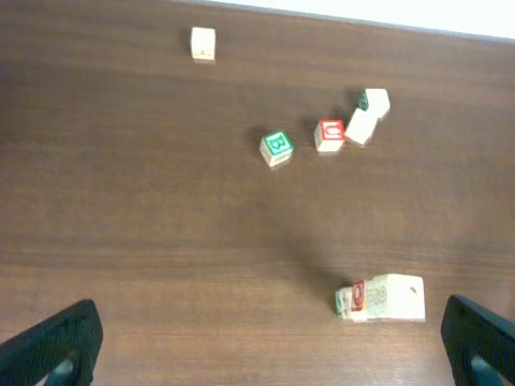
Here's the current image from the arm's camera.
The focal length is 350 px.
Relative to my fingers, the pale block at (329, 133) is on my right.
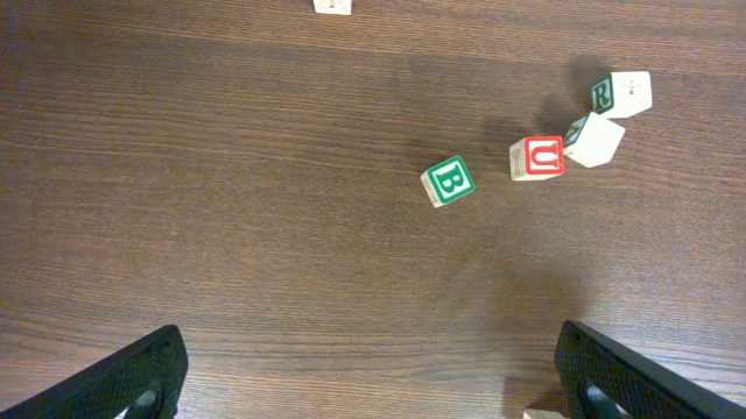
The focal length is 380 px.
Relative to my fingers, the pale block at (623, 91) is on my right.
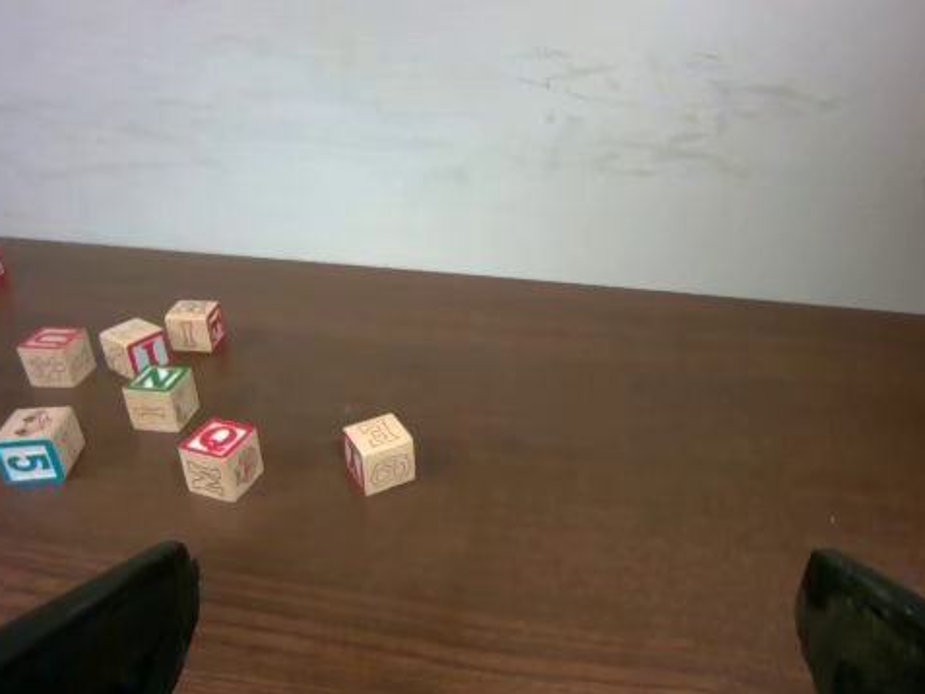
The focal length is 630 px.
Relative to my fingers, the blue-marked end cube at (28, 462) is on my left.
